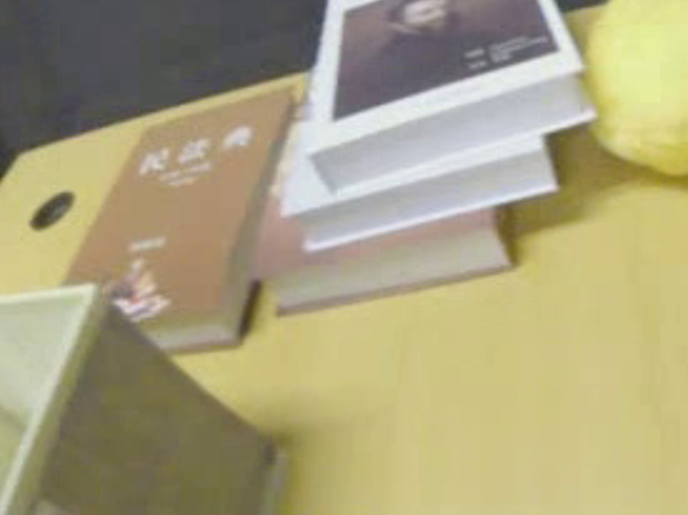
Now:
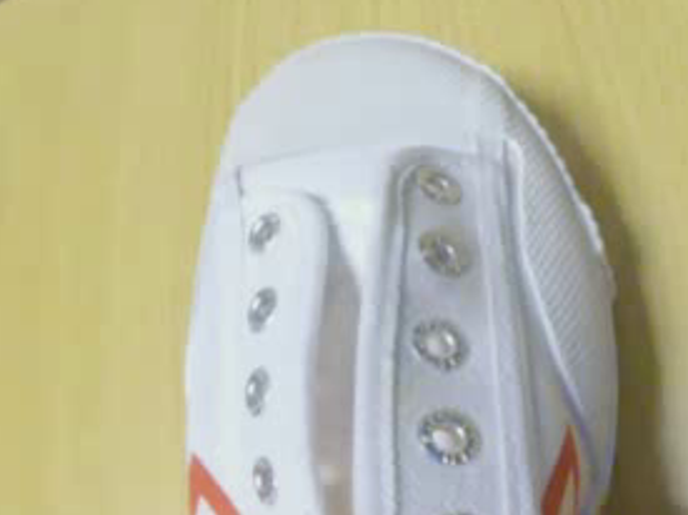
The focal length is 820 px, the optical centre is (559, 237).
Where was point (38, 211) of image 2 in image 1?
[484, 487]
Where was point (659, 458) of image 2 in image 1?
out of view
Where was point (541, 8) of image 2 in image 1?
out of view
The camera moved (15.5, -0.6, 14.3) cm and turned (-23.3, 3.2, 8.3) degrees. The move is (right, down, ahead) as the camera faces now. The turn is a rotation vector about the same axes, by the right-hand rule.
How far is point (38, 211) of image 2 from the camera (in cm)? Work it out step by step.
Same point in image 1: (484, 487)
Lens distortion: too large to triangulate
Estimated depth ~ 27.9 cm
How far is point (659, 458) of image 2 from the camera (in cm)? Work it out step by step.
Same point in image 1: out of view, so can't triangulate
Estimated depth ~ 18.4 cm
